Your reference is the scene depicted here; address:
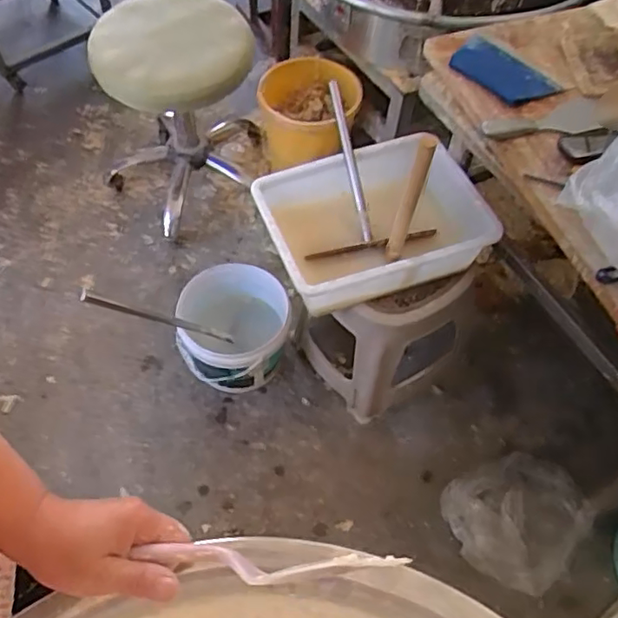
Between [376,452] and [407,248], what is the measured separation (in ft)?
1.34

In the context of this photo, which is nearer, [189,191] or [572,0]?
[572,0]

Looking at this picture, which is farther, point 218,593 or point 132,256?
point 132,256

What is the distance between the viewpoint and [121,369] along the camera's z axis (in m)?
1.33

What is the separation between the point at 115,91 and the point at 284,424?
773 mm

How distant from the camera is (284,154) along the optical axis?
1.63 metres

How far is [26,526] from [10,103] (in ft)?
6.11

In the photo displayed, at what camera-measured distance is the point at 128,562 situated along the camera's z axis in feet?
1.23

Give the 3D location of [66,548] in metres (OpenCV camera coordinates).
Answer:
(-0.152, 0.150, 0.365)

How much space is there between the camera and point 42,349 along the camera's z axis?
1.36 metres

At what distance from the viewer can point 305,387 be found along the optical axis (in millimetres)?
1290

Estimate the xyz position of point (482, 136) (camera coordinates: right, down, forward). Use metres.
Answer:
(0.255, -0.254, 0.922)

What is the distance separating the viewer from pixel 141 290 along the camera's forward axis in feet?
4.75

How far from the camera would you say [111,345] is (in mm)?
1366

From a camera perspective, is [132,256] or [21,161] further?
[21,161]

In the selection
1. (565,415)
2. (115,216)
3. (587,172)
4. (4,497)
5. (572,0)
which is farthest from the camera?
(115,216)

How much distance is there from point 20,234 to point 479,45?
1167 mm

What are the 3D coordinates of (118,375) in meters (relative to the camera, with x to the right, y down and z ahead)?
(-0.425, 0.148, 1.322)

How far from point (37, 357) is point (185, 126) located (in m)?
0.67

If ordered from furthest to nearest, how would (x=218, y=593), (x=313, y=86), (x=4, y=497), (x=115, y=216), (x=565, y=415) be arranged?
(x=115, y=216), (x=313, y=86), (x=565, y=415), (x=218, y=593), (x=4, y=497)

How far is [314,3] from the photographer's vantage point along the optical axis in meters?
1.40

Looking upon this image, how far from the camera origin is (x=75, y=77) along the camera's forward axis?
1818 mm

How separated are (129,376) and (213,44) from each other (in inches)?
27.70
